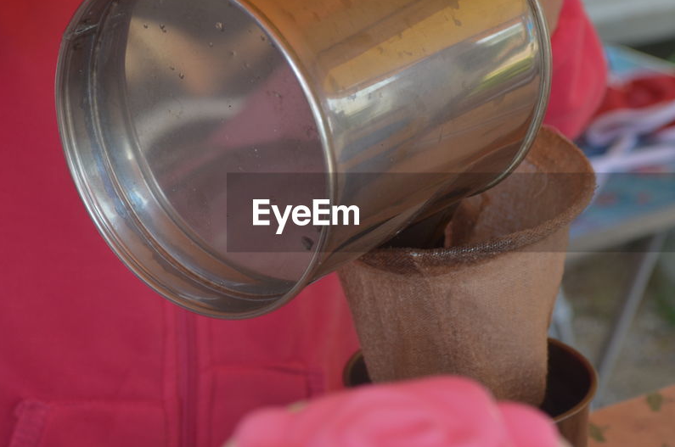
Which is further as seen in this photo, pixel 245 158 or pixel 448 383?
pixel 245 158

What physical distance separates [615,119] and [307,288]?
35.7 inches

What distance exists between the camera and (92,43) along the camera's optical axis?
575 mm

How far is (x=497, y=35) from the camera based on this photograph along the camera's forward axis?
498 millimetres

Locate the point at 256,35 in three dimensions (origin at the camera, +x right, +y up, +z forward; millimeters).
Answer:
(-41, 95, 530)

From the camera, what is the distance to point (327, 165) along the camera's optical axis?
0.42 metres

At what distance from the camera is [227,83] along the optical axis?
55 centimetres

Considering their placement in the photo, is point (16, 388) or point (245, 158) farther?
point (16, 388)

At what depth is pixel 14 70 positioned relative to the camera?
788 mm

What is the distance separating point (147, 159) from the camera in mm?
583

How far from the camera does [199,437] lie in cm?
83

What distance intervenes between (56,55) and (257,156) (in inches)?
12.4

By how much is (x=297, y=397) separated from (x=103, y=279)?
0.60 feet

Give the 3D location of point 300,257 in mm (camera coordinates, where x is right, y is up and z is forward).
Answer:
(-19, -17, 539)

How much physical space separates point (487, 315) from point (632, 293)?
3.83 ft

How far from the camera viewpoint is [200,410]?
818 millimetres

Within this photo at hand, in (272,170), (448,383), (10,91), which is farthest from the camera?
(10,91)

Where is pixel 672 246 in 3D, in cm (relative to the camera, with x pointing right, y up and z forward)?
(86, -6, 264)

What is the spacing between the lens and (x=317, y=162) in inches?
20.5

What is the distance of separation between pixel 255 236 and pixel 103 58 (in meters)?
0.13

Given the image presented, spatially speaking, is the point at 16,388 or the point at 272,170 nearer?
the point at 272,170

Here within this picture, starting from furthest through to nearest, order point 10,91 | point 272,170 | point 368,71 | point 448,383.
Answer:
point 10,91
point 272,170
point 368,71
point 448,383

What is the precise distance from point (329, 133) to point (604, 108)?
128 cm
